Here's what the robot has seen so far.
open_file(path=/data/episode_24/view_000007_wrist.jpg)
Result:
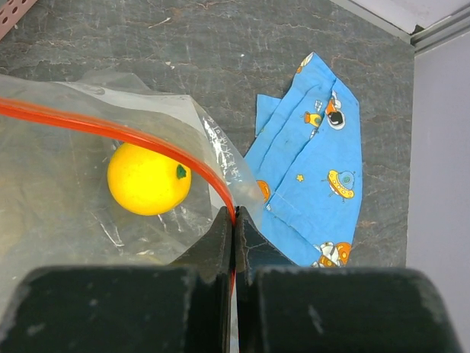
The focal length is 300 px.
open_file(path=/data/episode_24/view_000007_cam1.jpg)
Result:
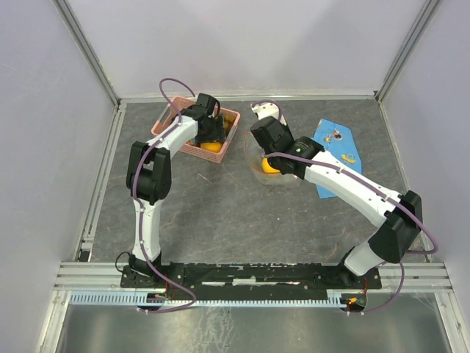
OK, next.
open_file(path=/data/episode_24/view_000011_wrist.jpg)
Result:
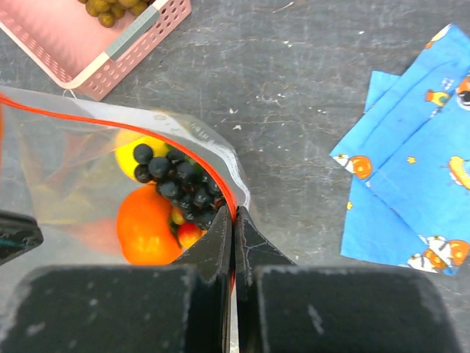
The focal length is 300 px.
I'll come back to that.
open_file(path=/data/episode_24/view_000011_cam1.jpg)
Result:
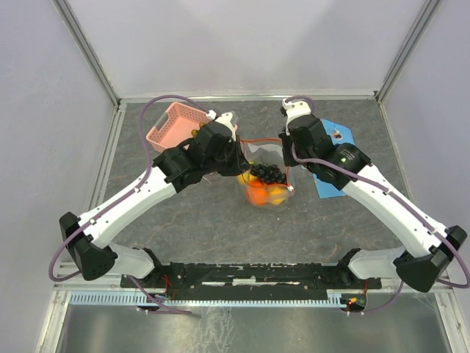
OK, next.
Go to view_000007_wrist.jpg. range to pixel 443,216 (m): 0.517
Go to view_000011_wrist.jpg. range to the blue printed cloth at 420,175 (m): 0.405
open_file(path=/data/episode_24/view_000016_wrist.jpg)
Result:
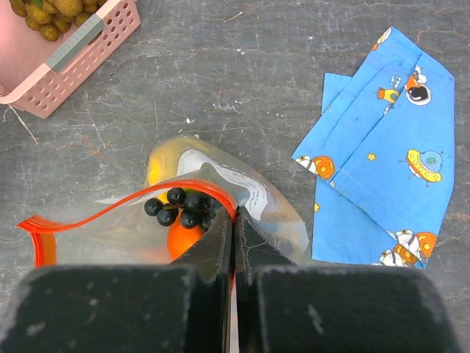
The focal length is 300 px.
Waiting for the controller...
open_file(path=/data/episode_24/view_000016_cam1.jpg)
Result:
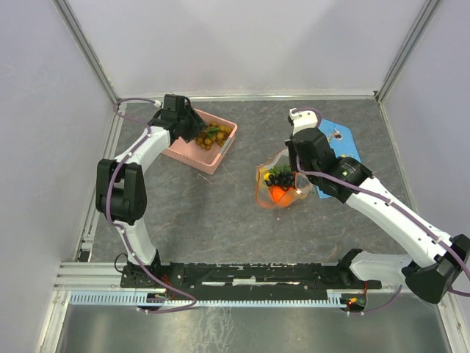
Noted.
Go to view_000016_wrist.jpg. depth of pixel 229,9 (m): 0.438
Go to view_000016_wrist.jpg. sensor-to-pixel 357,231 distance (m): 0.400
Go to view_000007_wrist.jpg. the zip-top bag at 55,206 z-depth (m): 0.316
